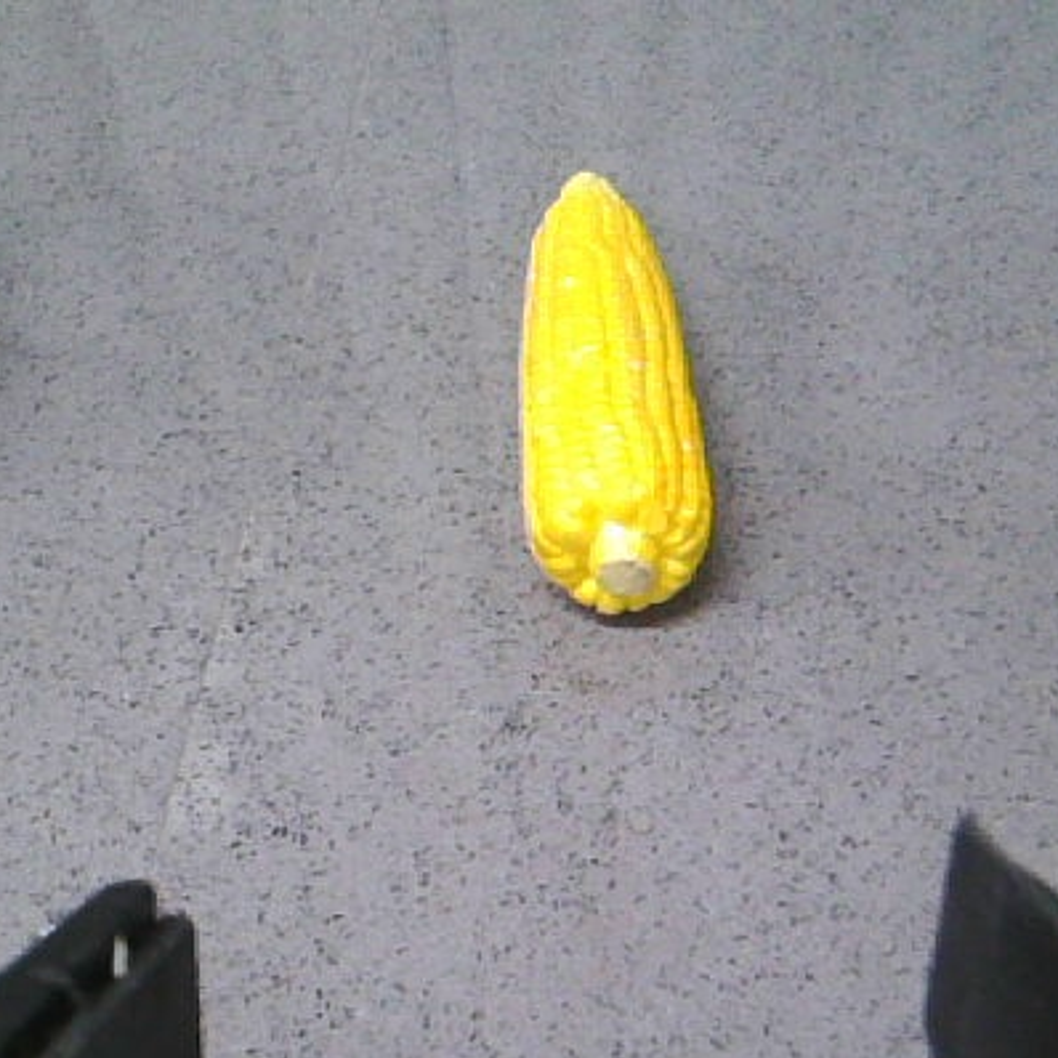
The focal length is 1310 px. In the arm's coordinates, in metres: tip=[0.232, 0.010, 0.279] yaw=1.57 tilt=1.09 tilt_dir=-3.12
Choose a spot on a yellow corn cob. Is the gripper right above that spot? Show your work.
Yellow corn cob: pixel (612, 445)
Where the gripper would land: below the image
Gap right in the image ≈ 0.011 m
Gap up in the image ≈ 0.203 m
Image right, in the arm's axes = (cos(yaw), sin(yaw)) = (cos(1.57), sin(1.57)) = (0.001, 1.000)
Image up, in the arm's axes = (-sin(yaw), cos(yaw)) = (-1.000, 0.001)
Move = gap right * image right + gap up * image up = 0.011 * (0.001, 1.000) + 0.203 * (-1.000, 0.001) = (-0.203, 0.011) m
Goal = tip + move = (0.232, 0.010) + (-0.203, 0.011) = (0.029, 0.021) m
Distance to move = sqrt((-0.203)^2 + 0.011^2) = 0.203 m
Lined up (within 0.02 m)? 0.203 >= 0.02, so no
